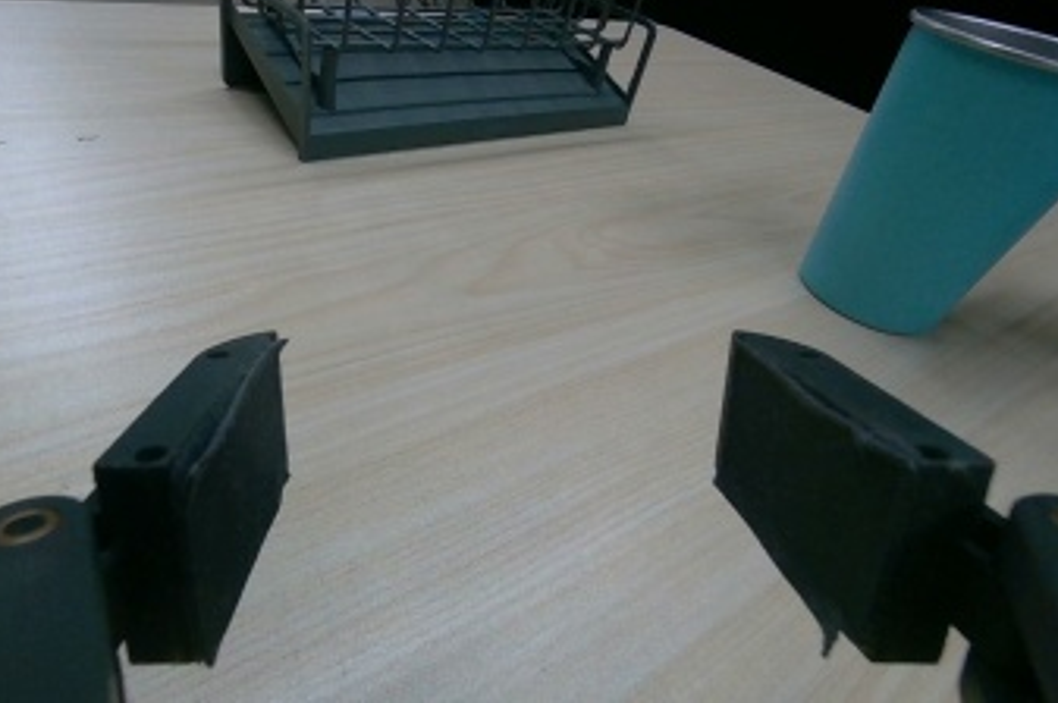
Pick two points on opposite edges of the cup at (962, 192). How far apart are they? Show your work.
Physical size: about 13.4 cm
Opposite edges: (901, 334), (1033, 32)
Size in the image = sqrt((1033 - 901)^2 + (334 - 32)^2) = 330 px
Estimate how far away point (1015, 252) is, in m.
0.396
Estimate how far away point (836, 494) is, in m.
0.075
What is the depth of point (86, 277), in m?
0.219
